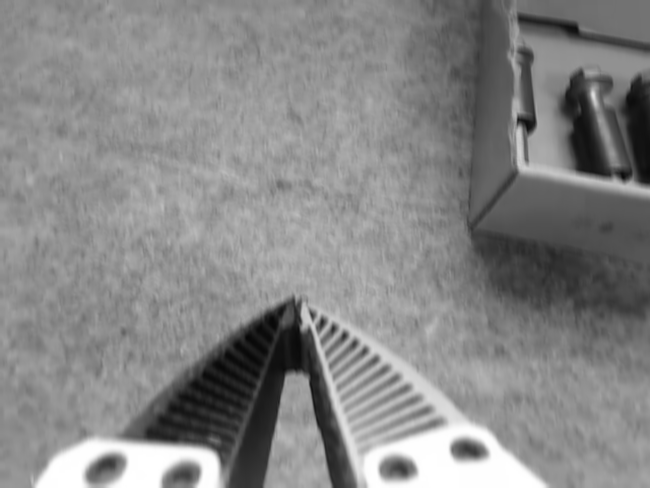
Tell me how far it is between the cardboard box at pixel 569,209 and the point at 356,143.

9.6 centimeters.

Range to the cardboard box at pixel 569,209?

17.3 centimeters.

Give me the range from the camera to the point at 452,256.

19.9 centimeters.

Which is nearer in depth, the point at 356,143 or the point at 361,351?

The point at 361,351.

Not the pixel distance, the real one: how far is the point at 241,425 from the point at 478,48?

23.4 centimeters.

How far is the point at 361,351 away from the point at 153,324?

11.0 centimeters.

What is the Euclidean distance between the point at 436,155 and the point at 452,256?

5.1 centimeters.

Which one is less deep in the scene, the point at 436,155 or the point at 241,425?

The point at 241,425.

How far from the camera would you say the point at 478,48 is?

24.6 centimeters.

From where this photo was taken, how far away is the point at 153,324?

18.3 centimeters.

